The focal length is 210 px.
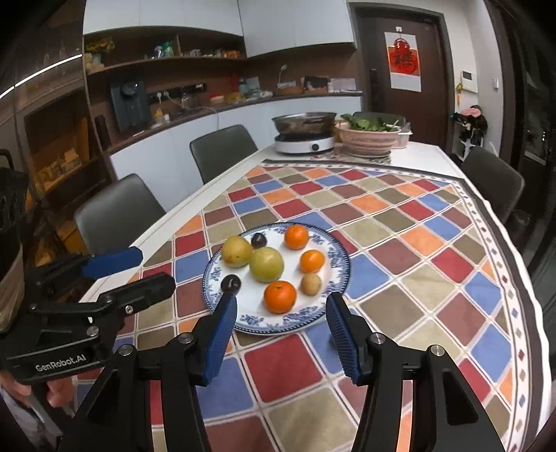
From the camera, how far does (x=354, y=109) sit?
1513mm

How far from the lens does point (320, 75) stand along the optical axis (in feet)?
5.260

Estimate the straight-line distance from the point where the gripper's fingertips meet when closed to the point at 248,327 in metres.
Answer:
0.127

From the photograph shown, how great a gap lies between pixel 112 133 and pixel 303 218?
1354mm

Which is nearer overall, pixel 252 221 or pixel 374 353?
pixel 374 353

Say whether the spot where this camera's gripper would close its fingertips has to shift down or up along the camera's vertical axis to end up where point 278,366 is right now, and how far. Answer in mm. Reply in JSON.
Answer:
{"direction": "down", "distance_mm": 100}

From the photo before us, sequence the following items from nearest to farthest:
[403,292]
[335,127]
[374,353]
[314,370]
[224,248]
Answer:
[374,353]
[314,370]
[403,292]
[224,248]
[335,127]

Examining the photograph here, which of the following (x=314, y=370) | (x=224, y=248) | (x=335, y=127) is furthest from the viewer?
(x=335, y=127)

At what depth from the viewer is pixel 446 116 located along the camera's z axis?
1401 mm

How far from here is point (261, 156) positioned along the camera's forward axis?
0.824m

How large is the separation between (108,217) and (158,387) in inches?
29.95

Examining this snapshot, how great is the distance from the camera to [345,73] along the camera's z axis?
4.940 ft

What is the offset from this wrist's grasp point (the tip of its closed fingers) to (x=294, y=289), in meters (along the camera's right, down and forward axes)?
(0.015, 0.024, 0.125)

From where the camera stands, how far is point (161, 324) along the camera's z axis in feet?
0.847

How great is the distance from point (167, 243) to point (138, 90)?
4.308 ft

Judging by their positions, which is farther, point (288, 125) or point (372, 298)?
point (288, 125)

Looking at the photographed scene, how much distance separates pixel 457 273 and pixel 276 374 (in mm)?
299

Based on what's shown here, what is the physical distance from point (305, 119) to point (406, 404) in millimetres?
768

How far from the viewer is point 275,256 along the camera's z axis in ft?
0.936

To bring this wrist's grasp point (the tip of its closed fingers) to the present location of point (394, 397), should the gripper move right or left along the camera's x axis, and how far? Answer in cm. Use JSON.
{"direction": "right", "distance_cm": 3.5}

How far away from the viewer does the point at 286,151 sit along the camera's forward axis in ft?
2.496

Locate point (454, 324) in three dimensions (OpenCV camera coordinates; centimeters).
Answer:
(21.8, 10.8, 18.9)

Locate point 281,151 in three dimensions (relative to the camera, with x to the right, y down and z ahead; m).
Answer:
(0.003, -0.343, 0.782)

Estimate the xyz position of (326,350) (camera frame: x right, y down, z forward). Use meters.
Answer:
(0.049, 0.121, 0.208)

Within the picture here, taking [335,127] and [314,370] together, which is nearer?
[314,370]

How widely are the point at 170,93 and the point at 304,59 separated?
1296mm

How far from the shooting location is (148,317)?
0.269m
